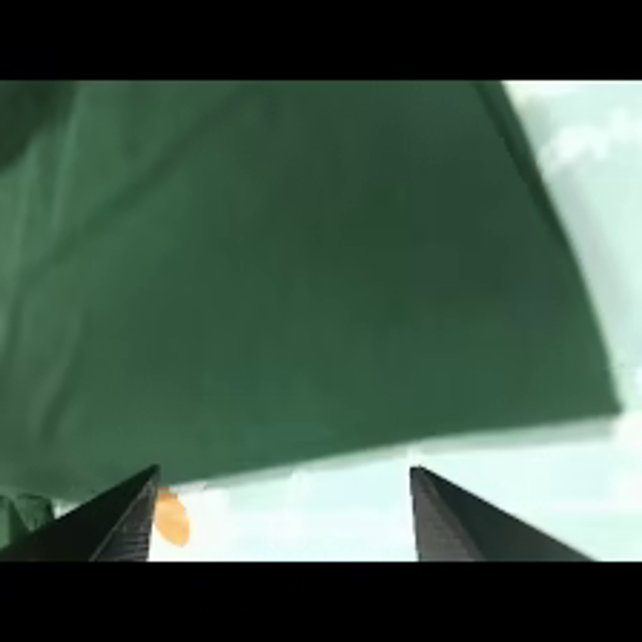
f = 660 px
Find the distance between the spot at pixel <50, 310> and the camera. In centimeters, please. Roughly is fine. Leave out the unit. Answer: 42
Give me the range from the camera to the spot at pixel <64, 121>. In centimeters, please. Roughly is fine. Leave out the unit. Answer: 35
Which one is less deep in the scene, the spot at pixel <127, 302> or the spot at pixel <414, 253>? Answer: spot at pixel <414, 253>
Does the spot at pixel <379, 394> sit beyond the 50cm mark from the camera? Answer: No.
